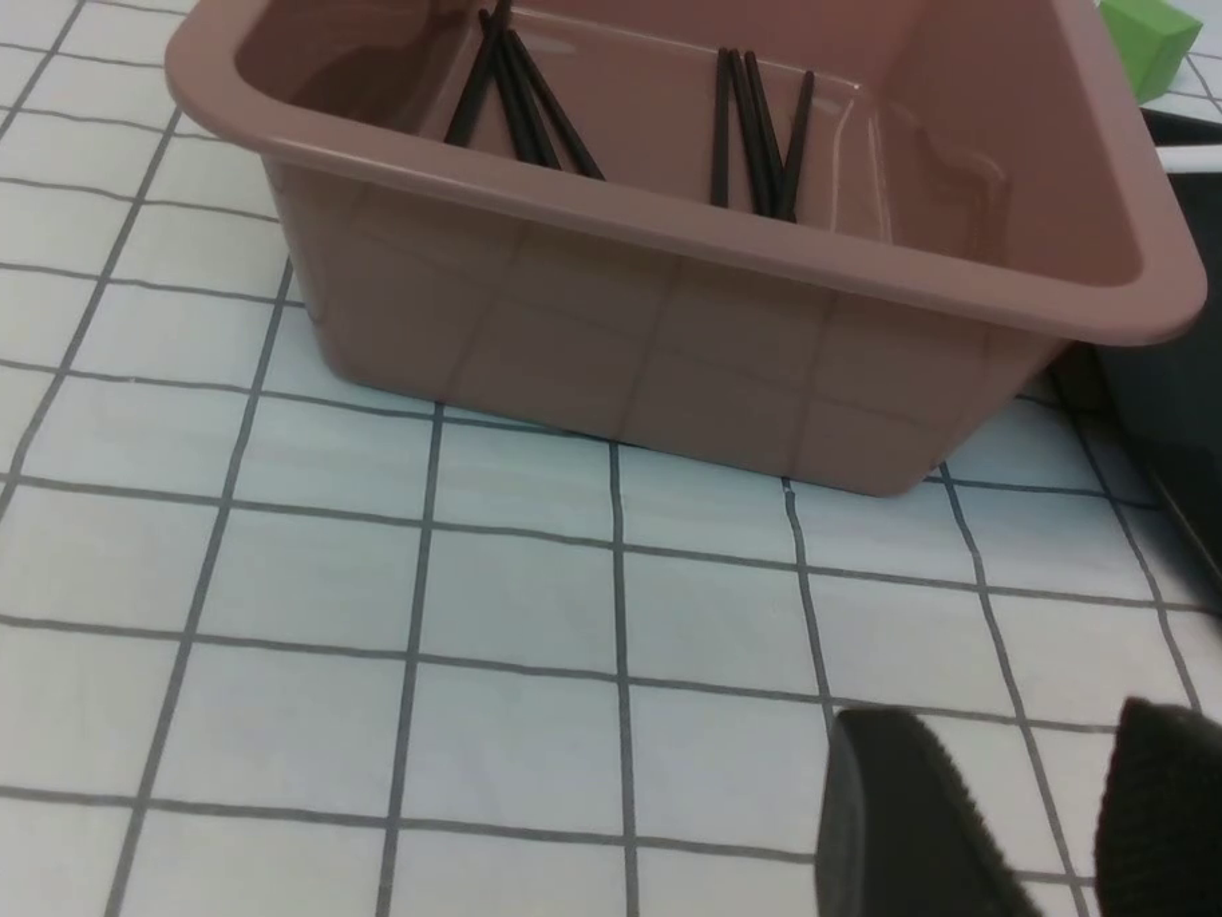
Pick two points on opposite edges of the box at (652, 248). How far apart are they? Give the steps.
Real size ≈ 19.4 cm
Edges: (288, 248), (1194, 248)
Size in the image = 1194 - 288 = 906 px
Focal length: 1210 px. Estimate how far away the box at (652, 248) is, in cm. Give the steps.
Distance from the camera = focal length * real size / size in the image = 1210 * 19.4 / 906 = 25.9 cm
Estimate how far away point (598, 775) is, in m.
0.243
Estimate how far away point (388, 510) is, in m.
0.282
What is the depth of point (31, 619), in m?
0.247
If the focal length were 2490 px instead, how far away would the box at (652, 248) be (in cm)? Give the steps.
Distance from the camera = focal length * real size / size in the image = 2490 * 19.4 / 906 = 53.3 cm
